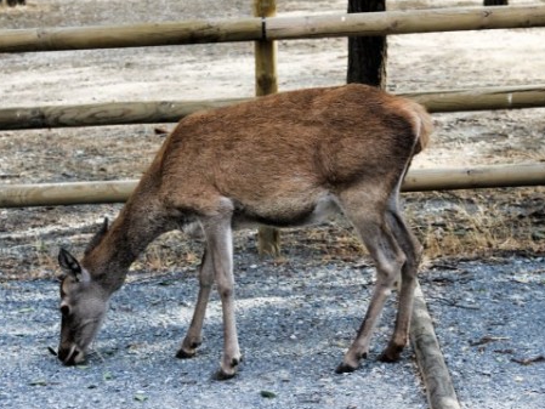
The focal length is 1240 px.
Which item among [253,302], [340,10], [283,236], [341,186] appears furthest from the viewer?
[340,10]

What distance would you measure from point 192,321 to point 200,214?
58 centimetres

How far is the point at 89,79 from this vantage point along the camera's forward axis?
13.7m

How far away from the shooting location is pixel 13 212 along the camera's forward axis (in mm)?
8775

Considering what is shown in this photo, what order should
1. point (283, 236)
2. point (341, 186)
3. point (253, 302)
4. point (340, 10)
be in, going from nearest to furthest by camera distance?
point (341, 186), point (253, 302), point (283, 236), point (340, 10)

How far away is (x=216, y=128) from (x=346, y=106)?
2.08 ft

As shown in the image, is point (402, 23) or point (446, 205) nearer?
point (402, 23)

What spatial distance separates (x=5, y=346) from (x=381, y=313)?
6.19 feet

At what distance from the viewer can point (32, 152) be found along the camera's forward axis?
10.4 meters

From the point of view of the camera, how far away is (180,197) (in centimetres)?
574

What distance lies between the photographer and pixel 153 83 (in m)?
13.3

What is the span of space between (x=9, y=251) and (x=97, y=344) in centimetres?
188

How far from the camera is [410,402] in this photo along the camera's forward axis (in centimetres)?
523

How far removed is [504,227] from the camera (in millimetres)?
7703

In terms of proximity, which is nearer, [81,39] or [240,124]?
[240,124]

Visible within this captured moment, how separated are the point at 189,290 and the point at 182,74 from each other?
7.09m

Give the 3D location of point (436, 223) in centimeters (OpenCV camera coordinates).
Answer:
(105, 12, 794)

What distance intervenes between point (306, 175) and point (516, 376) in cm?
130

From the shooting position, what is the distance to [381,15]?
701cm

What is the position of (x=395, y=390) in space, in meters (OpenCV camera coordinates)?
(0.53, 0.81, 5.38)

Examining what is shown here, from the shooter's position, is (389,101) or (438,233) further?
(438,233)

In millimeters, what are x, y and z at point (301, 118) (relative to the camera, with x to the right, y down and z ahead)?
(135, -400, 5748)

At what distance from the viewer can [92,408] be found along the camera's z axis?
17.4 feet
